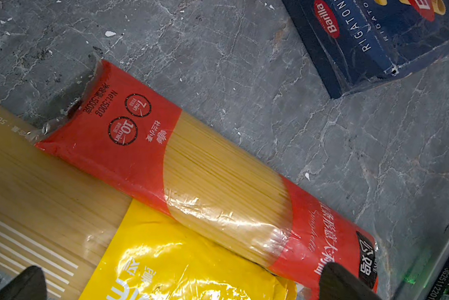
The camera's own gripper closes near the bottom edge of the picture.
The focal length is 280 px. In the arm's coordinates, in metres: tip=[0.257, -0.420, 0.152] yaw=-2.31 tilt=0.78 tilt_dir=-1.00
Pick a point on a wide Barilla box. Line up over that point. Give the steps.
Wide Barilla box: pixel (382, 17)
Going straight down, the gripper lands at: (141, 246)
Gap right in the picture ≈ 0.216 m
Gap up in the picture ≈ 0.186 m
Picture right, in the arm's axes = (cos(yaw), sin(yaw)) = (cos(-2.31), sin(-2.31)) = (-0.674, -0.739)
Picture up, in the arm's axes = (-sin(yaw), cos(yaw)) = (0.739, -0.674)
Move = gap right × picture right + gap up × picture up = 0.216 × (-0.674, -0.739) + 0.186 × (0.739, -0.674) = (-0.008, -0.285) m
Goal = tip + move = (0.257, -0.420) + (-0.008, -0.285) = (0.249, -0.705) m
Length of the move = √((-0.008)² + (-0.285)²) = 0.285 m
Already lined up (within 0.02 m)? 0.285 ≥ 0.02, so no
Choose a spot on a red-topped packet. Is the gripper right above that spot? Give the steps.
Red-topped packet: pixel (115, 133)
Going straight down, the gripper lands at: (141, 246)
Gap right in the picture ≈ -0.023 m
Gap up in the picture ≈ 0.071 m
Picture right, in the arm's axes = (cos(yaw), sin(yaw)) = (cos(-2.31), sin(-2.31)) = (-0.674, -0.739)
Picture up, in the arm's axes = (-sin(yaw), cos(yaw)) = (0.739, -0.674)
Move = gap right × picture right + gap up × picture up = -0.023 × (-0.674, -0.739) + 0.071 × (0.739, -0.674) = (0.068, -0.031) m
Goal = tip + move = (0.257, -0.420) + (0.068, -0.031) = (0.325, -0.451) m
Length of the move = √(0.068² + (-0.031)²) = 0.075 m
Lined up (within 0.02 m)? 0.075 ≥ 0.02, so no
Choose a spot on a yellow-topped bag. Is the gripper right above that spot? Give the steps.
Yellow-topped bag: pixel (135, 269)
Going straight down, the gripper lands at: (141, 246)
Gap right in the picture ≈ -0.003 m
Gap up in the picture ≈ -0.014 m
Picture right, in the arm's axes = (cos(yaw), sin(yaw)) = (cos(-2.31), sin(-2.31)) = (-0.674, -0.739)
Picture up, in the arm's axes = (-sin(yaw), cos(yaw)) = (0.739, -0.674)
Move = gap right × picture right + gap up × picture up = -0.003 × (-0.674, -0.739) + (-0.014) × (0.739, -0.674) = (-0.008, 0.012) m
Goal = tip + move = (0.257, -0.420) + (-0.008, 0.012) = (0.249, -0.408) m
Length of the move = √((-0.008)² + 0.012²) = 0.014 m
Lined up (within 0.02 m)? 0.014 < 0.02, so yes
